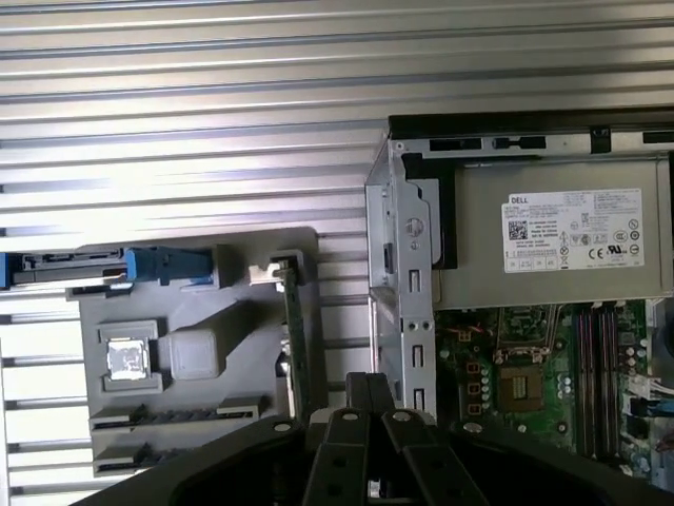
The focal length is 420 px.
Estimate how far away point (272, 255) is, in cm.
33.6
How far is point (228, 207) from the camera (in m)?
0.38
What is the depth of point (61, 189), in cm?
37.7
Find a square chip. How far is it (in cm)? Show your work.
Position in the image: (520, 384)
Opposite edges: (498, 388), (542, 388)
Size in pixels = 542 - 498 = 44 px
Actual size ≈ 4.0 cm
Distance = focal length · actual size / size in pixels = 420 · 4.0 / 44 = 38.2 cm
